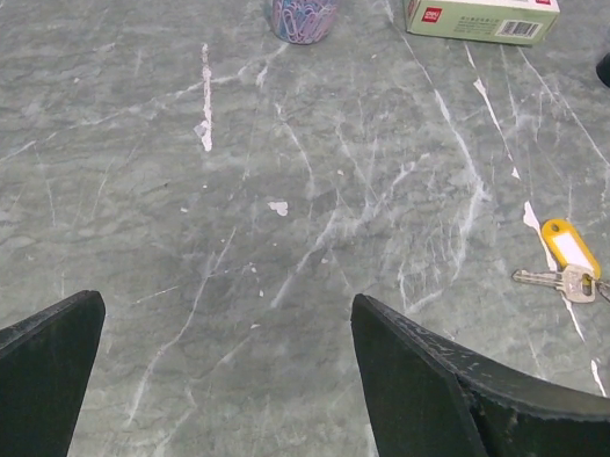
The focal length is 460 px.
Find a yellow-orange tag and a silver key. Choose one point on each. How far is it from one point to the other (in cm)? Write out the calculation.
Yellow-orange tag: at (565, 244), depth: about 30.5 cm
Silver key: at (573, 281), depth: about 29.6 cm
Difference in the image plane: about 2.5 cm
Depth difference = 30.5 - 29.6 = 0.9 cm
Total distance = sqrt(difference in the image plane^2 + depth difference^2) = sqrt(2.5^2 + 0.9^2) = 2.7 cm
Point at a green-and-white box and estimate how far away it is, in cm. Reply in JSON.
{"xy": [508, 6], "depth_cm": 35.4}
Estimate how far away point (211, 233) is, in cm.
29.1
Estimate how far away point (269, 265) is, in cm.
28.5
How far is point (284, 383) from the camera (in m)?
0.255
